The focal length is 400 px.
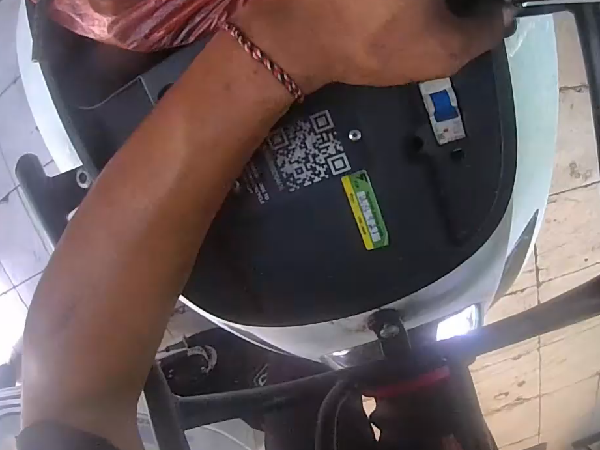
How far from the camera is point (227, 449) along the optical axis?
0.666 m

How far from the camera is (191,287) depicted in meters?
0.268

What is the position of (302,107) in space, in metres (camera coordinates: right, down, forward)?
(0.000, -0.063, 0.212)

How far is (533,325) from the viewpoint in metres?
0.250

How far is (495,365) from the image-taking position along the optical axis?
1263 millimetres

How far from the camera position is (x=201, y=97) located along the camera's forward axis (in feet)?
0.500

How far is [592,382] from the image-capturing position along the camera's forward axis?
1319 mm

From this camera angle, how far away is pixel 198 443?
64.7cm

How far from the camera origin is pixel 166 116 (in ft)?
0.522

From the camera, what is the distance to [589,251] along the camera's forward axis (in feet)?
3.459
